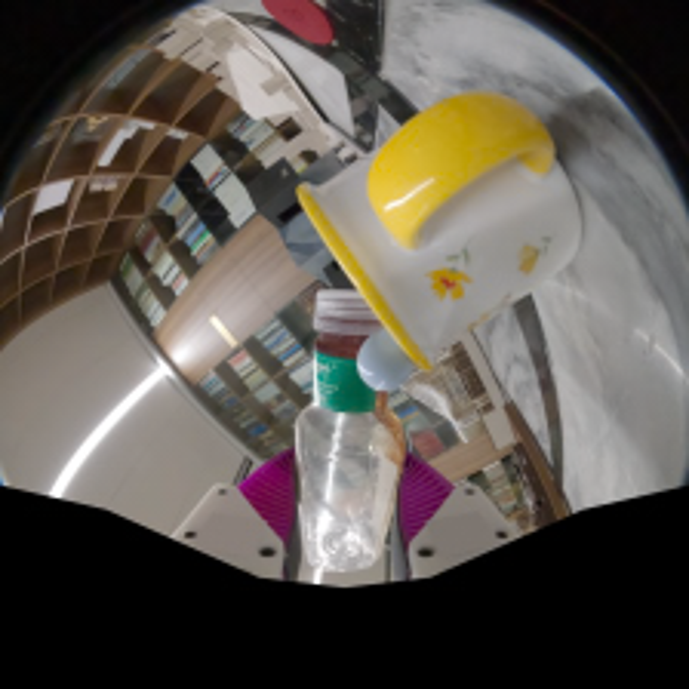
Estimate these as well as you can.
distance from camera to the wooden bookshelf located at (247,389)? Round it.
259 centimetres.

